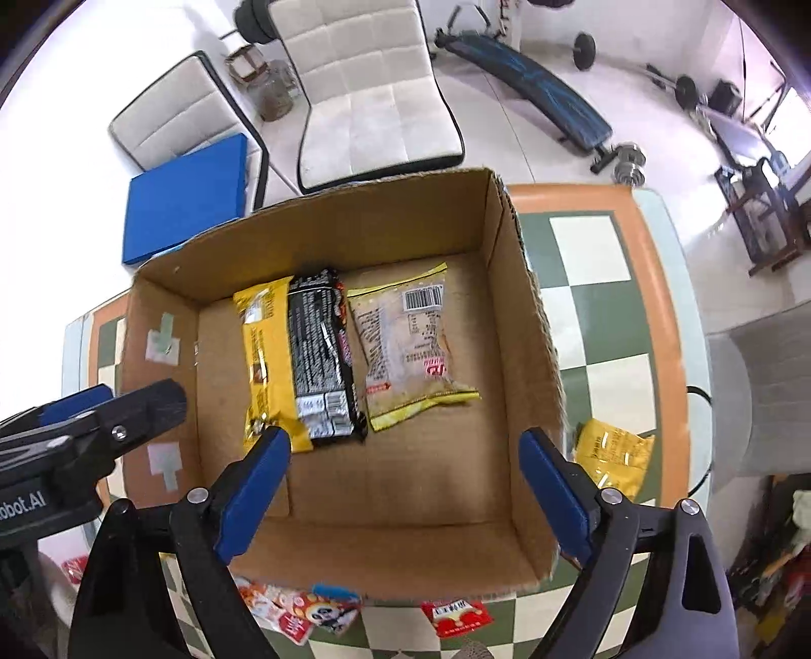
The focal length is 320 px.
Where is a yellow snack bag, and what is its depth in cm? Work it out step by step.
Position in the image: (398, 317)
Opposite edges: (393, 282), (424, 409)
Size in pixels = √((424 - 393)² + (409 - 282)²) = 131 px
Actual size ≈ 10.5 cm
Distance = focal length × actual size / size in pixels = 320 × 10.5 / 131 = 25.6 cm
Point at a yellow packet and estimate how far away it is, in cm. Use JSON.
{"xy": [612, 454], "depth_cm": 21.2}
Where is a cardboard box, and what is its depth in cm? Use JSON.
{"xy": [424, 511], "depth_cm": 22.9}
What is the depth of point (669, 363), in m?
0.229
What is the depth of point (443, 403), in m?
0.237
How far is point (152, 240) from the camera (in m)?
0.603
